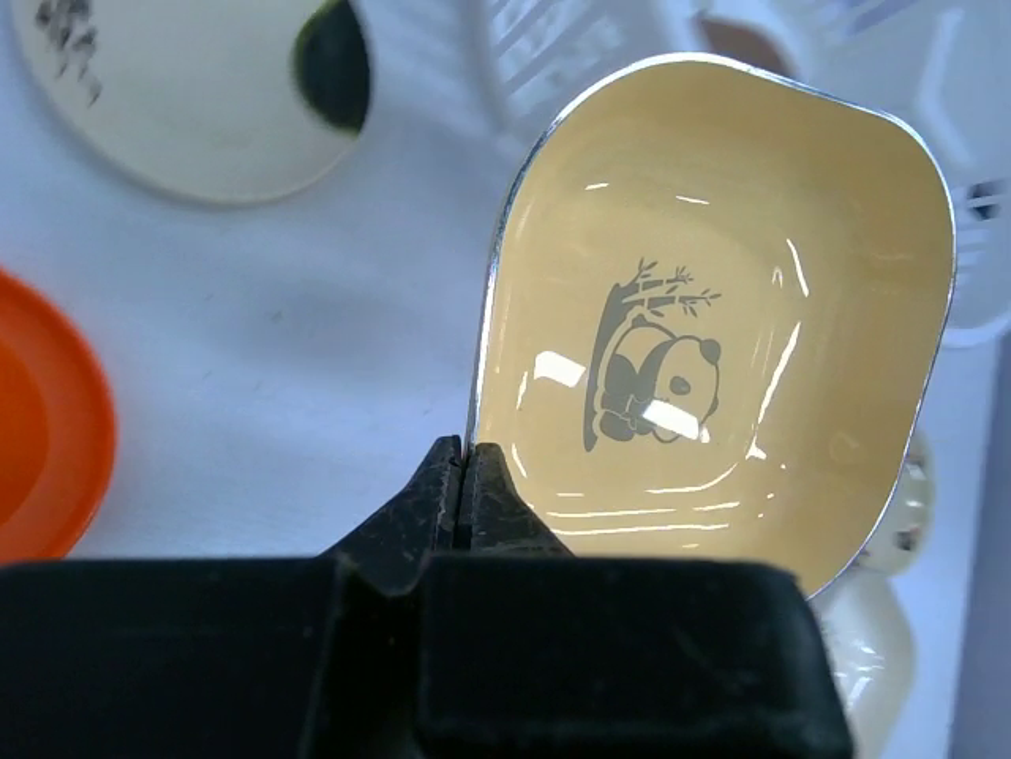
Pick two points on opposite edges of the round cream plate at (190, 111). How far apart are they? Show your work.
Physical size ≈ 14.1 cm
Opposite edges: (51, 102), (368, 102)
Size in the image = 368 - 51 = 317 px
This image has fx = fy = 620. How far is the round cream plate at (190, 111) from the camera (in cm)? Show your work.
Depth = focal length · physical size / size in the image = 620 · 14.1 / 317 = 27.6 cm
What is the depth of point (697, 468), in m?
0.21
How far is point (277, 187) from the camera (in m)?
0.31
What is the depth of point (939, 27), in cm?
44.5
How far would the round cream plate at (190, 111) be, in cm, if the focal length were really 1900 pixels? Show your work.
Depth = focal length · physical size / size in the image = 1900 · 14.1 / 317 = 84.5 cm
